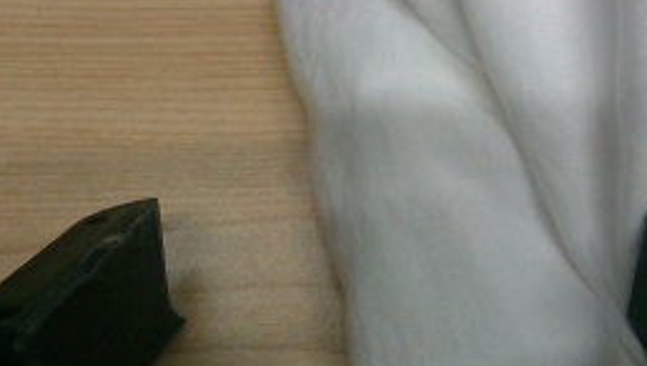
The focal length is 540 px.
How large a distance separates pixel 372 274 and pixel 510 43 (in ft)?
0.193

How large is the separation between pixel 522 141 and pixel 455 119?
0.050 ft

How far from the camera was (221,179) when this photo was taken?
132 mm

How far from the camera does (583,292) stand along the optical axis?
0.091 m

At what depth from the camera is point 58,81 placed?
14.0 centimetres

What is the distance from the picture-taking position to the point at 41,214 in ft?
0.423

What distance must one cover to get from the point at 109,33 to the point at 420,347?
4.33 inches

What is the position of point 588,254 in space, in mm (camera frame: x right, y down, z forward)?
(46, 12, 92)

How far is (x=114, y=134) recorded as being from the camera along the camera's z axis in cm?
13.5

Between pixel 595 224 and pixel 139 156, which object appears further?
pixel 139 156

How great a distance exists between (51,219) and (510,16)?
0.115 meters

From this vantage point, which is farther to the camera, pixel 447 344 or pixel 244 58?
pixel 244 58

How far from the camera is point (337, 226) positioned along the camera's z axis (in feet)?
0.400

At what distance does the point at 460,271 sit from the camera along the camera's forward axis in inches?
3.78

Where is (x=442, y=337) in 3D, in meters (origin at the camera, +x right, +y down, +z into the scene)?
(0.024, 0.031, 0.106)

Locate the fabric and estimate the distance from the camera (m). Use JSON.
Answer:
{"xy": [517, 224], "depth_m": 0.094}

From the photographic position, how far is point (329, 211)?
124 mm
